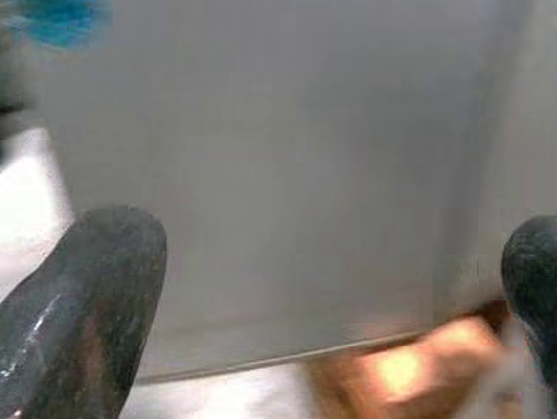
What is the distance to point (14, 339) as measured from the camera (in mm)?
63

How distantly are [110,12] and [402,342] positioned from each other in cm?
61.5

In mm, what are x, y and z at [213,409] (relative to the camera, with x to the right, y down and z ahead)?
(-110, 339, 964)

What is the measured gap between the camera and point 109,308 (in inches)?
2.95

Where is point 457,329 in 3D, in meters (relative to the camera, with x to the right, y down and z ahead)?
(0.270, 0.181, 0.850)

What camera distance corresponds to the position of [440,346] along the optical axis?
0.832 metres

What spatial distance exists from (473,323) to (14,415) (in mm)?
877

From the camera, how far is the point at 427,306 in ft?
2.686

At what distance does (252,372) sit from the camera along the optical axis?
101.8cm

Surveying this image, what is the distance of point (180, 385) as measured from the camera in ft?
3.297

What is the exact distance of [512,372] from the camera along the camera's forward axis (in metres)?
0.725

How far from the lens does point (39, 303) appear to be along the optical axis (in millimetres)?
68

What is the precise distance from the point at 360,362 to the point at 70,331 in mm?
821

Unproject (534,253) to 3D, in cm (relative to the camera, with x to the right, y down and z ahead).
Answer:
(4.1, 0.7, 9.0)

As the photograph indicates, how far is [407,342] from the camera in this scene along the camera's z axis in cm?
84.9

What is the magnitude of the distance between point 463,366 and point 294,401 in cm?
30.5
